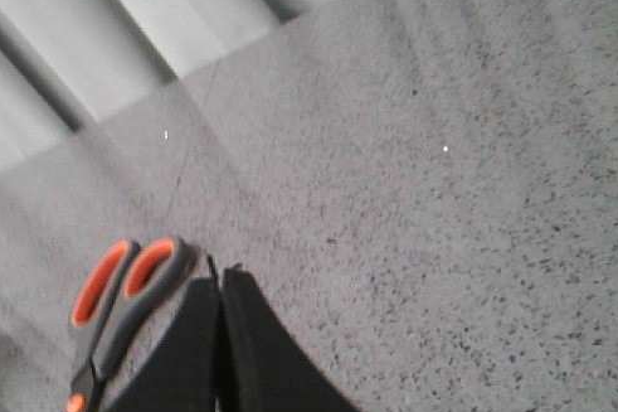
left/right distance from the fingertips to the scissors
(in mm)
left 50
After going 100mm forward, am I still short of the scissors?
yes
